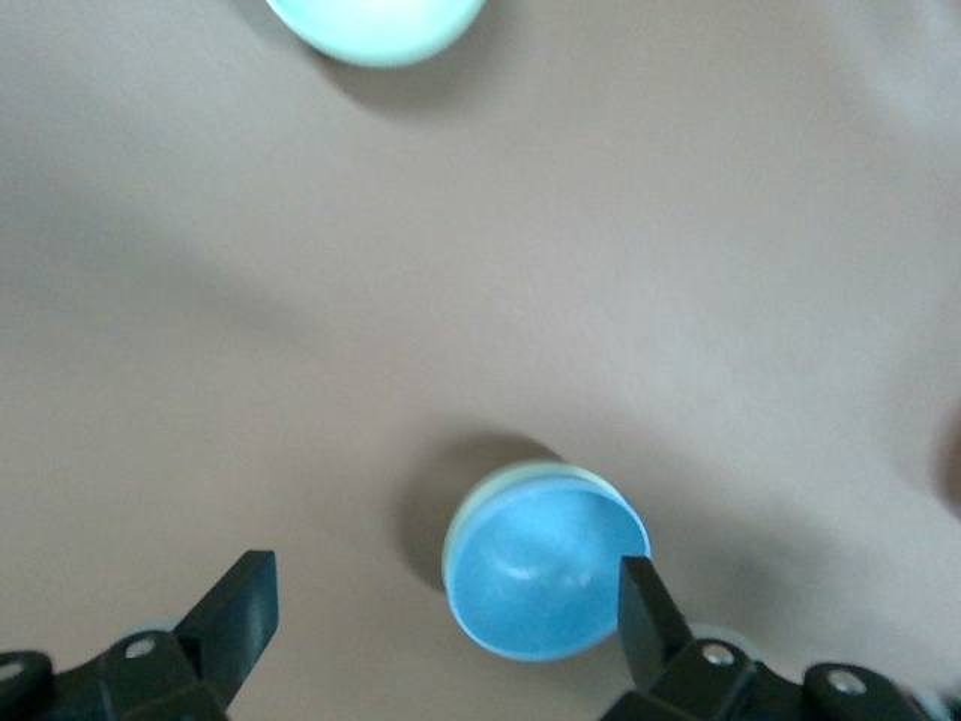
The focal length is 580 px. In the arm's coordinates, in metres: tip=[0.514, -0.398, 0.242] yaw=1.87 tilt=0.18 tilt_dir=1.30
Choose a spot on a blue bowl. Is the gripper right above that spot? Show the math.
Blue bowl: at (538, 536)
Going straight down, the gripper lands at: (416, 393)
Gap right in the image ≈ 0.082 m
Gap up in the image ≈ -0.106 m
Image right, in the arm's axes = (cos(yaw), sin(yaw)) = (cos(1.87), sin(1.87)) = (-0.295, 0.956)
Image up, in the arm's axes = (-sin(yaw), cos(yaw)) = (-0.956, -0.295)
Move = gap right × image right + gap up × image up = 0.082 × (-0.295, 0.956) + (-0.106) × (-0.956, -0.295) = (0.077, 0.110) m
Target = tip + move = (0.514, -0.398) + (0.077, 0.110) = (0.591, -0.288) m
Length of the move = √(0.077² + 0.110²) = 0.134 m
Lined up (within 0.02 m)? 0.134 ≥ 0.02, so no
